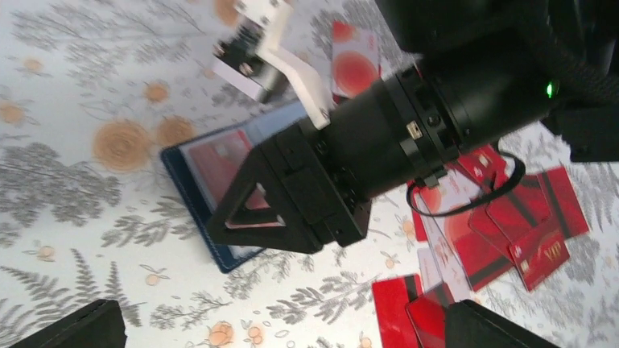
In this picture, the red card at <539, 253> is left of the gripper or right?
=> right
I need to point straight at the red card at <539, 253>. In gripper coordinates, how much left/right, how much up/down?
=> right by 0.285 metres / down by 0.152 metres
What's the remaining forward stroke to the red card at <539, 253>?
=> 0.251 metres
